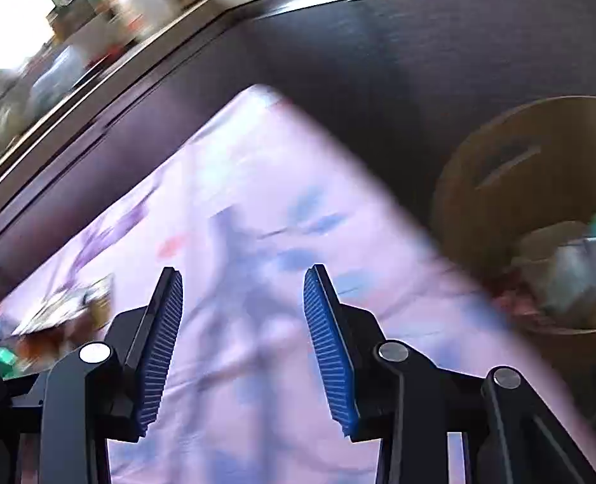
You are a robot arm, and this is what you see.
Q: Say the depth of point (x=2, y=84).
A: Somewhere near 90 cm.
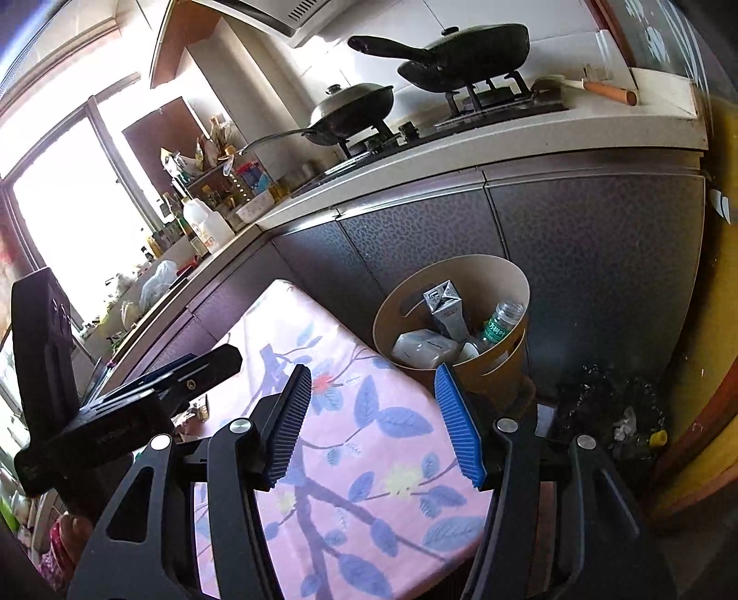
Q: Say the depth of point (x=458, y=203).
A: Somewhere near 45 cm.
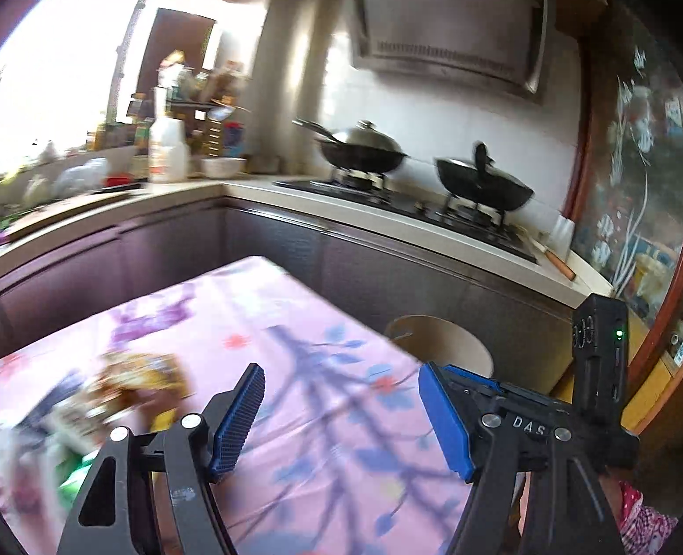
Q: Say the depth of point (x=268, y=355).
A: Somewhere near 33 cm.
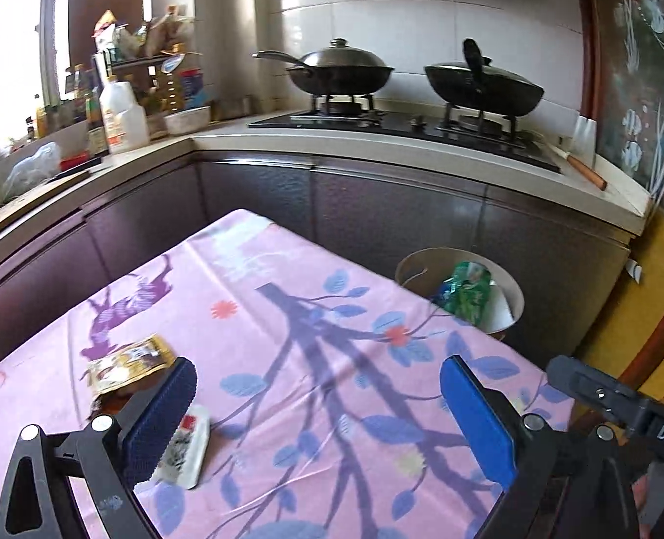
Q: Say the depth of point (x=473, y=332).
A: Somewhere near 30 cm.
